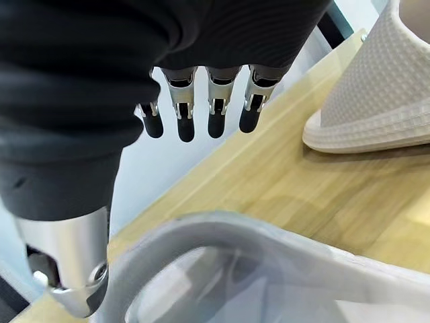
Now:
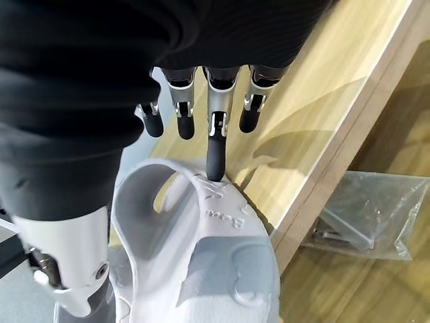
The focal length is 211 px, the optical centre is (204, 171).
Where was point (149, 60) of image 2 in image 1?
on the gripper
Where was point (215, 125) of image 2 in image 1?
moved
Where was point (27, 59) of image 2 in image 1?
on the gripper
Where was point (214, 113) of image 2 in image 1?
moved
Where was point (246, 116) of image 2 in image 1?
on the gripper
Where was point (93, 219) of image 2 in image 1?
on the gripper
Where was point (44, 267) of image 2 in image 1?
on the gripper
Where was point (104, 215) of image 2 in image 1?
on the gripper
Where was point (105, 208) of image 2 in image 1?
on the gripper
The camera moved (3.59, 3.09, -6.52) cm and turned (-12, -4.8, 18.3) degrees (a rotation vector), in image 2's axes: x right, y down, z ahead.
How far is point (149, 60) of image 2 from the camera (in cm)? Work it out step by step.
Match in image 1: it moves with the camera, so can't triangulate
Depth by eye: about 5.4 cm
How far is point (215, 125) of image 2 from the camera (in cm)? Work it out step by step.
Match in image 1: it moved, so can't triangulate
Depth by eye: about 13.7 cm
